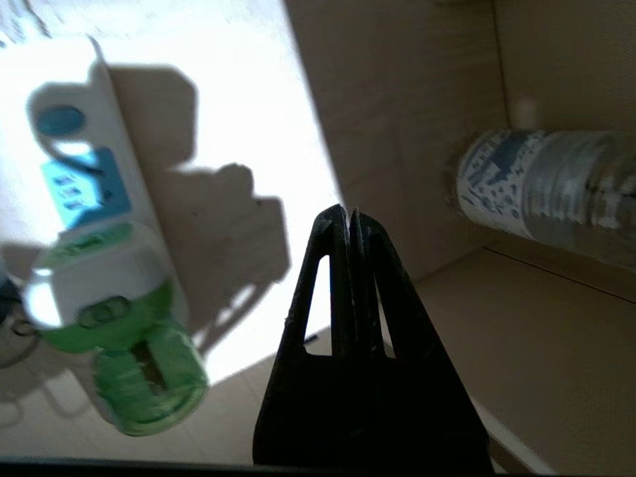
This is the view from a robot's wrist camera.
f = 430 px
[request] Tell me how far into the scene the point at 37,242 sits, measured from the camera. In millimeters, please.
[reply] Depth: 235 millimeters.
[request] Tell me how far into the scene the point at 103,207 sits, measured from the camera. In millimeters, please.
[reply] Depth: 231 millimeters.
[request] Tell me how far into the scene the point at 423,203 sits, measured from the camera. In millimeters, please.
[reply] Depth: 318 millimeters.
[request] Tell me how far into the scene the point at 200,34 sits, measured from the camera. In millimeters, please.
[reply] Depth: 243 millimeters.
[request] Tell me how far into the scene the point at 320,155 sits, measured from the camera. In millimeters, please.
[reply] Depth: 282 millimeters.
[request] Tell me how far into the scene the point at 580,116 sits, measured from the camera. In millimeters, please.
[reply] Depth: 273 millimeters.
